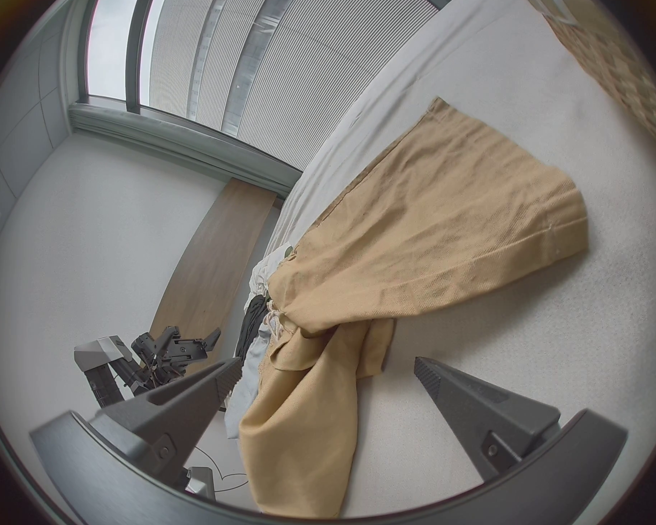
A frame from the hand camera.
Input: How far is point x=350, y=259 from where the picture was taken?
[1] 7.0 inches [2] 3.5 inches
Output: 1
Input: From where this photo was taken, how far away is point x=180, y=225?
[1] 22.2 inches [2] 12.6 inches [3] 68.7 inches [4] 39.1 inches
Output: 4
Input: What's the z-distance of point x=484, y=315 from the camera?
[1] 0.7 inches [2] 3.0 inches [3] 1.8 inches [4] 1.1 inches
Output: 2
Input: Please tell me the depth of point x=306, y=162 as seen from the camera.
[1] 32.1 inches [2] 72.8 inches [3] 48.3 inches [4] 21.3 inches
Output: 3
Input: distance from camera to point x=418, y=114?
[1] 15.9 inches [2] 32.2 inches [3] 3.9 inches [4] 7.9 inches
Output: 4
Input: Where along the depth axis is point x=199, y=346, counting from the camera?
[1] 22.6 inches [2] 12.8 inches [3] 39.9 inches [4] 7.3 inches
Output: 2
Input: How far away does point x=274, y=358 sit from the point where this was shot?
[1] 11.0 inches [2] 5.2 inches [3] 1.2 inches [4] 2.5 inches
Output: 2
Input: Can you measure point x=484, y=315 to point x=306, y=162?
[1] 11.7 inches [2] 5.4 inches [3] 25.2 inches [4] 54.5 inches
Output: 4
